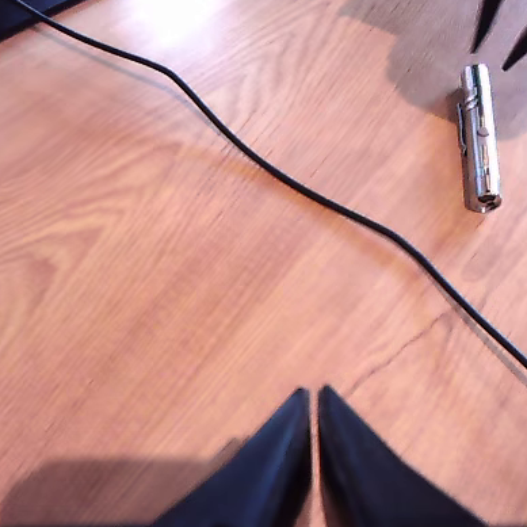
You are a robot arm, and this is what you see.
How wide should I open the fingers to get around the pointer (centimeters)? 2.2 centimetres
